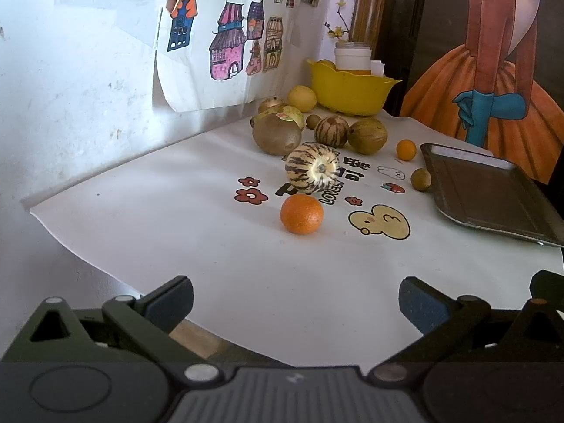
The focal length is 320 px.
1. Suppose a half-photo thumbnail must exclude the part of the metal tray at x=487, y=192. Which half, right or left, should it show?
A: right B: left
B
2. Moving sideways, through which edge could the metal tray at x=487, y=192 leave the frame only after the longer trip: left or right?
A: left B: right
A
